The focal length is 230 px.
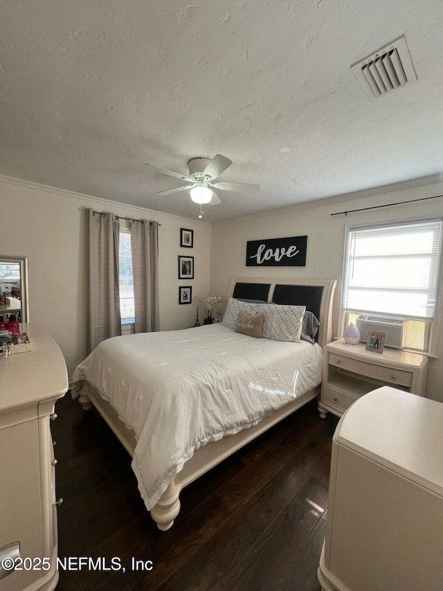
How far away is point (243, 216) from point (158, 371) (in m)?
2.96

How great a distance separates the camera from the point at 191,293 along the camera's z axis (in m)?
4.26

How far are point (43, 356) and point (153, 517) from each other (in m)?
1.11

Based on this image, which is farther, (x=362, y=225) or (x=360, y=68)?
(x=362, y=225)

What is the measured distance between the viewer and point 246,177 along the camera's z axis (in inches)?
91.4

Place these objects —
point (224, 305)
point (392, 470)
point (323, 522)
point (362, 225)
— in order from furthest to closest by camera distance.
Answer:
point (224, 305) > point (362, 225) > point (323, 522) > point (392, 470)

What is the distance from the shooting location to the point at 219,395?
1634 mm

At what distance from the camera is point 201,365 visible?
1.76 meters

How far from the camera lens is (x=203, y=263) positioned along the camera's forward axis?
173 inches

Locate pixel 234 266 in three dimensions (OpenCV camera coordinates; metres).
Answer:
(0.22, -0.50, 4.03)

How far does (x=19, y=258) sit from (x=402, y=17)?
339cm

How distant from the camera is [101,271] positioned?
3066 mm

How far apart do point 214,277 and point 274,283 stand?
1383 mm

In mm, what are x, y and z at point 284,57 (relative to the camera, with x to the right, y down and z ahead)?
(281, -1054, 1032)

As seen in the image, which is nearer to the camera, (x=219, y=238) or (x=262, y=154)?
(x=262, y=154)

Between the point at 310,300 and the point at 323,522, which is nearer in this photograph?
the point at 323,522

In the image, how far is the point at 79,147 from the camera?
1806 millimetres

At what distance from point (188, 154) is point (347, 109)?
1.11 metres

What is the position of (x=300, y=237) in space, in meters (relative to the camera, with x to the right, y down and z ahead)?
(1.08, -0.79, 3.17)

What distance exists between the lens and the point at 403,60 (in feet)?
3.36

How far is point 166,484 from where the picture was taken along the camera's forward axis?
1286 millimetres

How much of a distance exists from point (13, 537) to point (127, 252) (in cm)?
294

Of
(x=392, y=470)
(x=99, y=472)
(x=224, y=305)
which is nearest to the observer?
(x=392, y=470)
